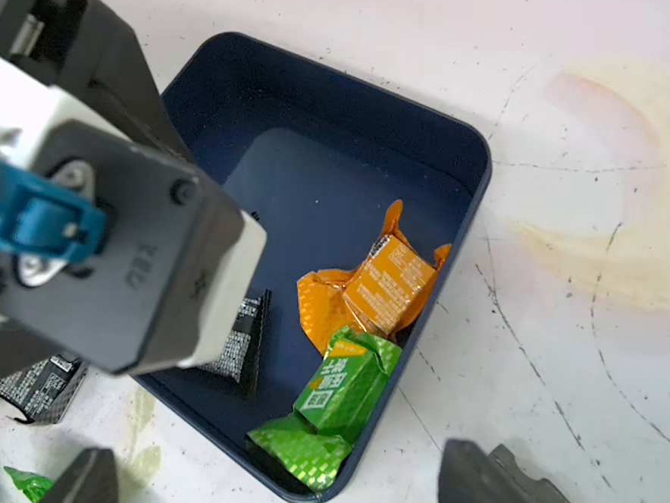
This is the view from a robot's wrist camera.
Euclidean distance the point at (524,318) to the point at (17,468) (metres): 0.29
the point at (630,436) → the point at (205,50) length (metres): 0.29
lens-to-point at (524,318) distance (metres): 0.29
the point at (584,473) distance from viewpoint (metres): 0.27
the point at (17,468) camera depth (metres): 0.28
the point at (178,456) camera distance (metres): 0.28
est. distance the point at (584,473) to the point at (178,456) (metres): 0.20
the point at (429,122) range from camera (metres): 0.28
